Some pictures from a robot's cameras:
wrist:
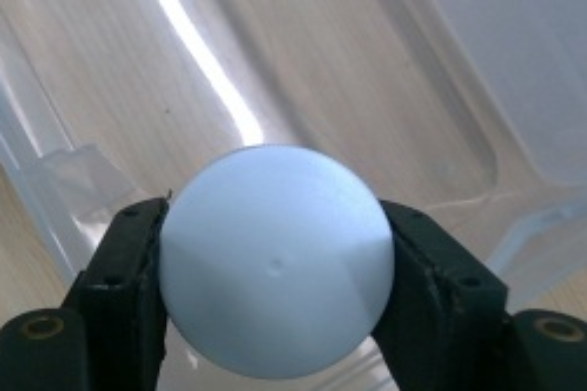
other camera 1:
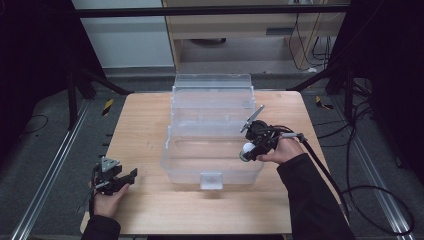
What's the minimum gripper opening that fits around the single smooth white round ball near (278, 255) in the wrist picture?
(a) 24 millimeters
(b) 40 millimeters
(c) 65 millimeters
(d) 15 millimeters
(b)
